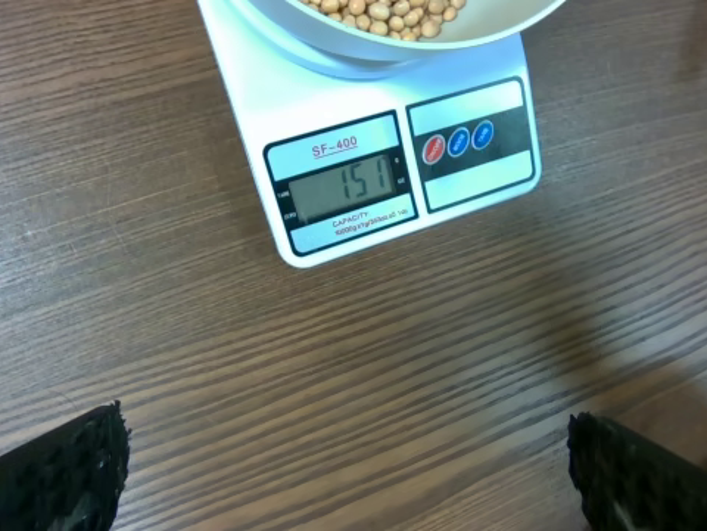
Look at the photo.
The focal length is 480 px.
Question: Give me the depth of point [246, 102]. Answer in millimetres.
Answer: 214 mm

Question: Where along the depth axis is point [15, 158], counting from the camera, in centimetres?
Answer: 21.3 cm

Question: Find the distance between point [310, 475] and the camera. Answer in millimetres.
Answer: 265 mm

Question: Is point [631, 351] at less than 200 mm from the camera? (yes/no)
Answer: No

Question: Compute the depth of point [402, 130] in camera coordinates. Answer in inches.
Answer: 9.3 in

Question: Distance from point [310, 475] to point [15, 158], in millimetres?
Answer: 213 mm

